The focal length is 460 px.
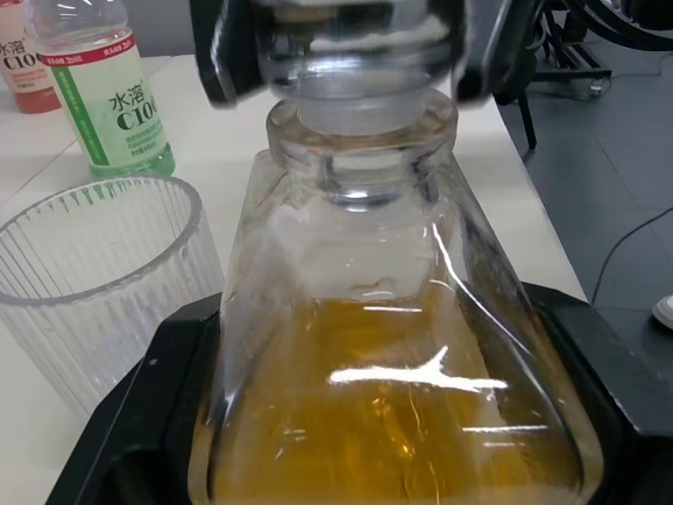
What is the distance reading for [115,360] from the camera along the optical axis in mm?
131

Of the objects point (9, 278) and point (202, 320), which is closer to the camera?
point (202, 320)

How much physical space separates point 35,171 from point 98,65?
149mm

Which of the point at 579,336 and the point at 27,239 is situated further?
the point at 27,239

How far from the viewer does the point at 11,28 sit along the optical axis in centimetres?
45.0

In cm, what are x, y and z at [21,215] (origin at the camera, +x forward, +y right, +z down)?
(15.4, -10.9, -1.3)

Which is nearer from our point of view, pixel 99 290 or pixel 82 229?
pixel 99 290

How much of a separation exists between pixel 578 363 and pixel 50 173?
0.42 metres

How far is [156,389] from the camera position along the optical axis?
0.203ft

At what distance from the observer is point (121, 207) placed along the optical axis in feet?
0.57

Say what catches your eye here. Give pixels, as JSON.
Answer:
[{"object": "ribbed glass", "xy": [91, 279]}, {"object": "round stopper", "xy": [353, 29]}]

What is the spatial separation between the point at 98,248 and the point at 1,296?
52 millimetres

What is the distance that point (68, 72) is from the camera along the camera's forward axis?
28.8 cm

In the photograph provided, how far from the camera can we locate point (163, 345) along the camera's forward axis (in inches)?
2.71

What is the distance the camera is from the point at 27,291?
0.478 feet

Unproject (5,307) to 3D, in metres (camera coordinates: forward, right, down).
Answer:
(0.119, -0.090, 0.015)

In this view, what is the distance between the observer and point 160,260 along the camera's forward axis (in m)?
0.12

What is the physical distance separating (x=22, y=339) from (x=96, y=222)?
0.184ft
